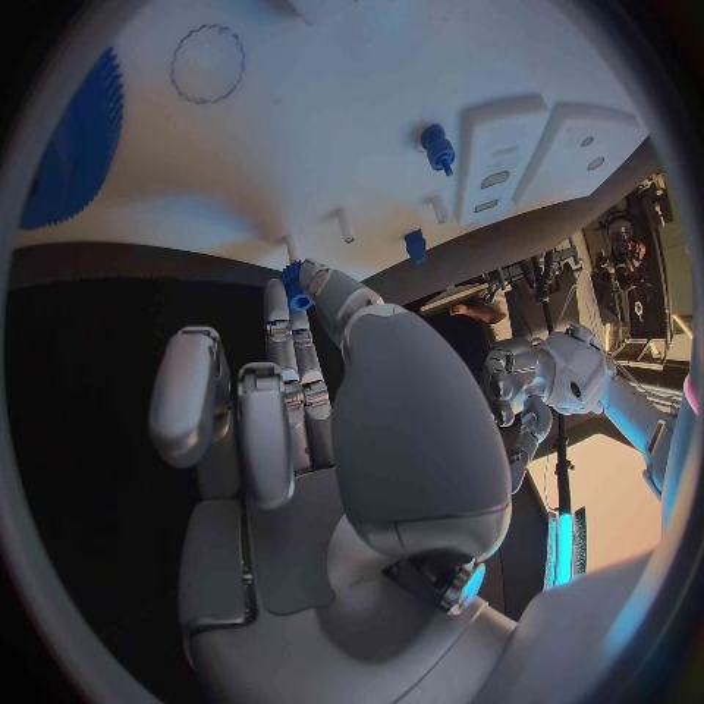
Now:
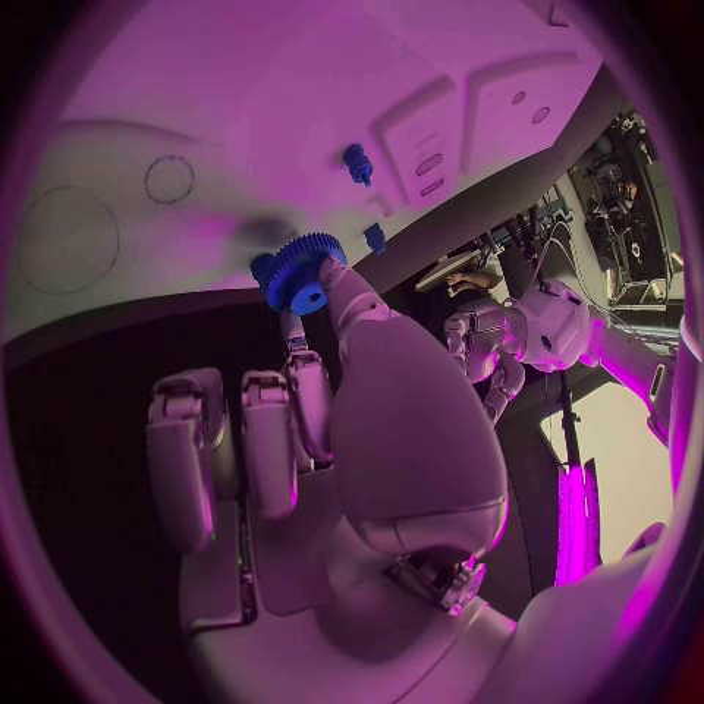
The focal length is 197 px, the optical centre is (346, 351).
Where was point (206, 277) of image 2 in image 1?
[218, 239]
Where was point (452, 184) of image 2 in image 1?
[502, 208]
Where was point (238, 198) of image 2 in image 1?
[289, 135]
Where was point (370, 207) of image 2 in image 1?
[423, 208]
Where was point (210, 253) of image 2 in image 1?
[231, 204]
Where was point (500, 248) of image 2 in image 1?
[508, 286]
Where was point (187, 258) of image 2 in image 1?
[199, 202]
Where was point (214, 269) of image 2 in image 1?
[232, 229]
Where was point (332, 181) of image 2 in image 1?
[399, 160]
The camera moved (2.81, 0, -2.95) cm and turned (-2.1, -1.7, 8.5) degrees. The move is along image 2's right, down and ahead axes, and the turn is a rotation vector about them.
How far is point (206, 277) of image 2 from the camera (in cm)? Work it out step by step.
Match in image 1: (218, 239)
Lens distortion: too large to triangulate
Estimated depth ~ 12.6 cm
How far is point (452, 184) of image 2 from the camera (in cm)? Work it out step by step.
Match in image 1: (502, 208)
Lens distortion: too large to triangulate
Estimated depth ~ 15.8 cm
